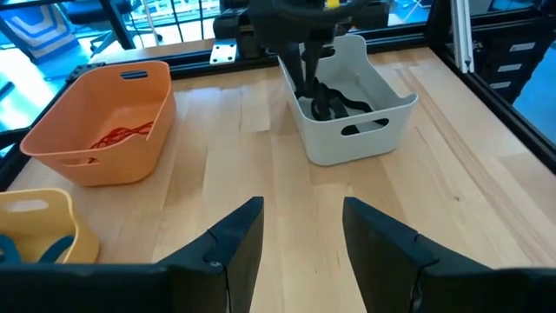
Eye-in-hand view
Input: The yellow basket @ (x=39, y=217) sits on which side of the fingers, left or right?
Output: The yellow basket @ (x=39, y=217)? left.
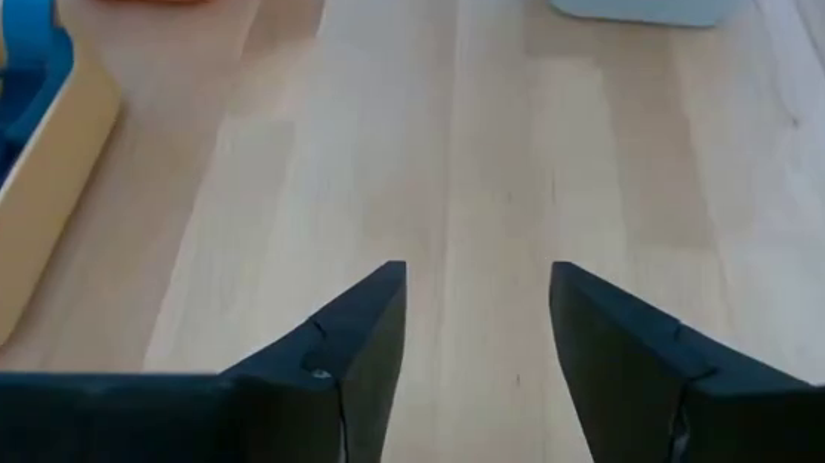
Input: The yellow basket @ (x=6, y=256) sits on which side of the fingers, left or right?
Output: The yellow basket @ (x=6, y=256)? left.
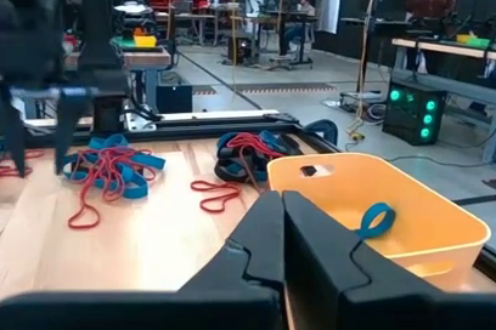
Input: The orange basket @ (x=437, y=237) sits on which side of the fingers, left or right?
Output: The orange basket @ (x=437, y=237)? right.
